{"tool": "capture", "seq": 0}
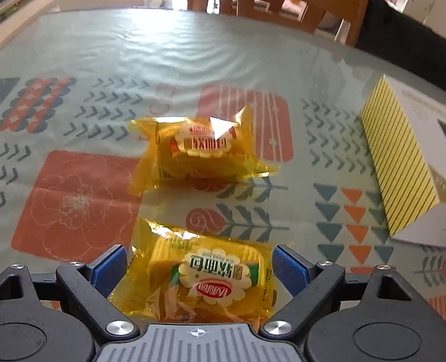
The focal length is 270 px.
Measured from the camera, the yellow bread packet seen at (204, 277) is 139 mm away.
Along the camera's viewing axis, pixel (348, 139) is 288 mm out.
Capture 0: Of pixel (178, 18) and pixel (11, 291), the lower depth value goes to pixel (11, 291).
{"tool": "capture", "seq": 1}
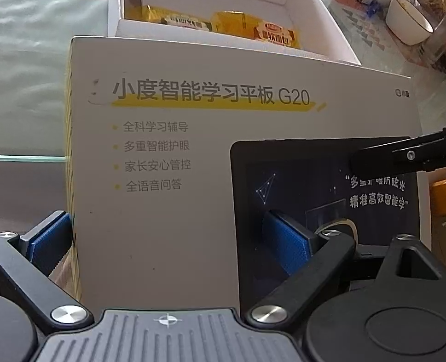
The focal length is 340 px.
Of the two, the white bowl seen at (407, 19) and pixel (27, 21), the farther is the white bowl seen at (407, 19).
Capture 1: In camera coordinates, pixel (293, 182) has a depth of 164 mm.
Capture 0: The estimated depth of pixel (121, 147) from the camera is 230 mm.
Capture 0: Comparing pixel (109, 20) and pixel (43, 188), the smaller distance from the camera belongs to pixel (43, 188).
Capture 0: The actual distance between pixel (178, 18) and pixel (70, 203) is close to 359 mm.
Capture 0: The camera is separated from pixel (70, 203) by 191 mm.
